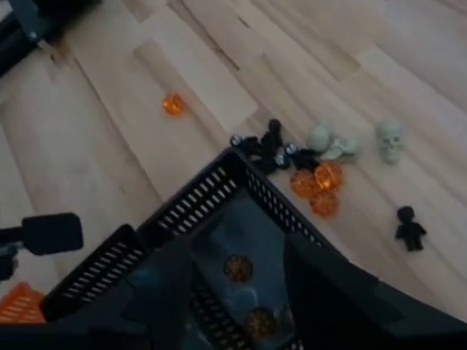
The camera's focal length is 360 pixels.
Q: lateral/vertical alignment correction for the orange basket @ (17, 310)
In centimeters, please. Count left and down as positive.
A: [18.4, 17.4]
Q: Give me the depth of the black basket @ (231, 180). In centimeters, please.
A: 32.7
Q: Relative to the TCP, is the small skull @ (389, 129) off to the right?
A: Yes.
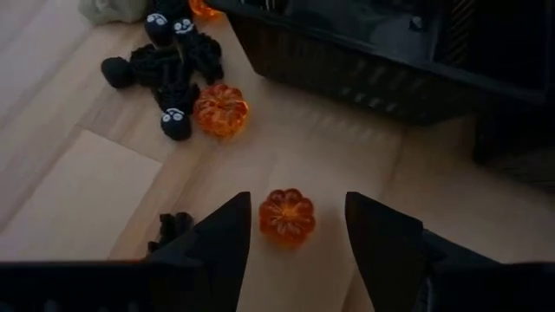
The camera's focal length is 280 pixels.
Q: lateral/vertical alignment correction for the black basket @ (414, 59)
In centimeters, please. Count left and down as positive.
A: [-3.1, -5.5]
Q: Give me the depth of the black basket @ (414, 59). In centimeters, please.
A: 8.4
